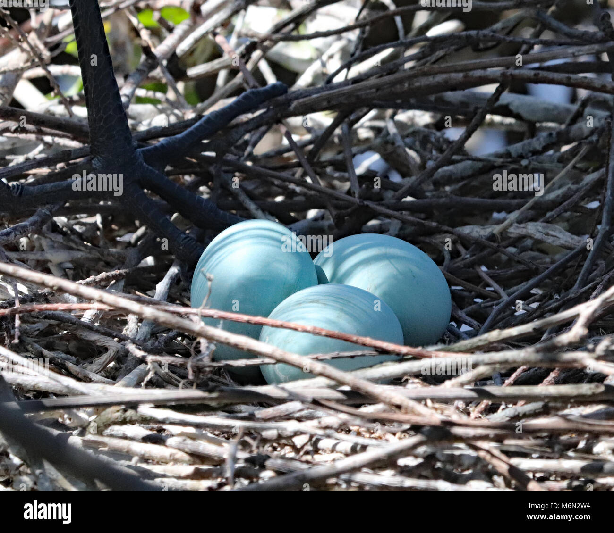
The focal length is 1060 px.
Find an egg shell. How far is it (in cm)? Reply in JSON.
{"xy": [250, 279], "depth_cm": 34.8}
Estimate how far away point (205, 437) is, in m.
0.30
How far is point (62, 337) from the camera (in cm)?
35.7
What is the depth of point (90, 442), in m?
0.30
